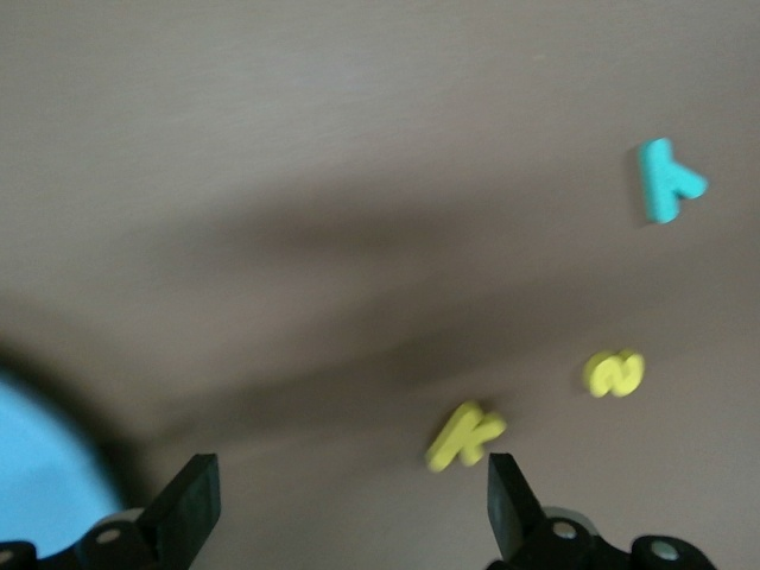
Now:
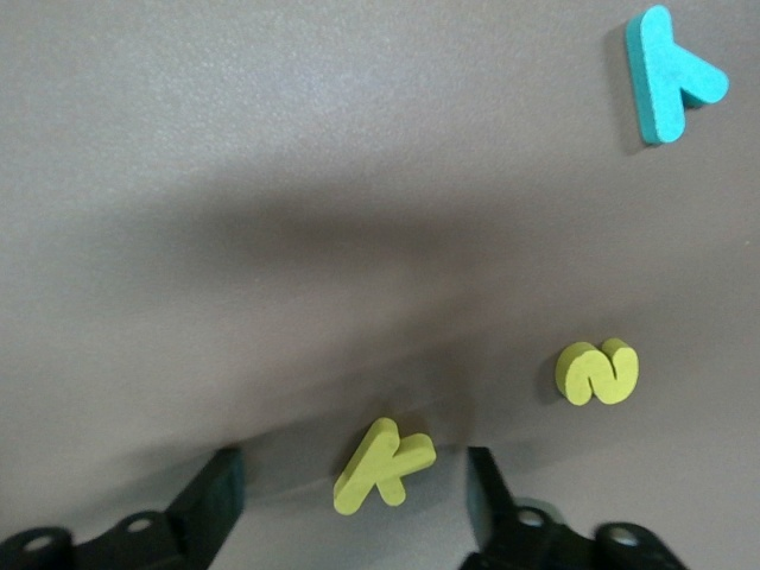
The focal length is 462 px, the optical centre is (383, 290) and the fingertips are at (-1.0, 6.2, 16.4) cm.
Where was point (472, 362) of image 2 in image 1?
[529, 364]
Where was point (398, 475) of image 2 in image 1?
[477, 442]
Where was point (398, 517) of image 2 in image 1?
[472, 473]
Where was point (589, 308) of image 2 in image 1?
[610, 326]
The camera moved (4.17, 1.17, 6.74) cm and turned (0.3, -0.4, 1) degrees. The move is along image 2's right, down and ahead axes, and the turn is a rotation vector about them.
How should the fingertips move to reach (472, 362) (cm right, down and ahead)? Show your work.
In image 1: (529, 364)
Lens distortion: small
Without the rotation = (529, 364) rotated by (-0.3, 0.4, -1) degrees = (534, 364)
Shift in x = 534 - 472 = 62 px
Pixels from centre = 534 - 383 = 151 px
Depth = (focal length · move right - pixels from centre · move ahead) / shift = (462 · 4.17 - 151 · 6.74) / 62 = (1926.54 - 1017.74) / 62 = 908.8 / 62 = 14.7 cm
Right of the camera = (x - centre x) · depth / focal length = (472 - 383) · 14.7 / 462 = 2.8 cm
Down from the camera = (y - centre y) · depth / focal length = (362 - 290) · 14.7 / 462 = 2.3 cm
From the fingertips = (right, down, depth) - fingertips = (2.8, 2.3, 14.7) - (-1.0, 6.2, 16.4) = (3.8, -3.9, -1.7) cm
Between the fingers? no
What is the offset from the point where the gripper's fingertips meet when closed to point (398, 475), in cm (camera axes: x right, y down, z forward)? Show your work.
In image 1: (477, 442)
Lens distortion: small
Without the rotation = (477, 442) rotated by (-0.3, 0.4, -1) degrees = (483, 443)
Shift in x = 483 - 398 = 85 px
Pixels from centre = 483 - 383 = 100 px
Depth = (focal length · move right - pixels from centre · move ahead) / shift = (462 · 4.17 - 100 · 6.74) / 85 = (1926.54 - 674) / 85 = 1252.54 / 85 = 14.7 cm
Right of the camera = (x - centre x) · depth / focal length = (398 - 383) · 14.7 / 462 = 0.5 cm
Down from the camera = (y - centre y) · depth / focal length = (475 - 290) · 14.7 / 462 = 5.9 cm
From the fingertips = (right, down, depth) - fingertips = (0.5, 5.9, 14.7) - (-1.0, 6.2, 16.4) = (1.5, -0.3, -1.7) cm
Between the fingers? yes
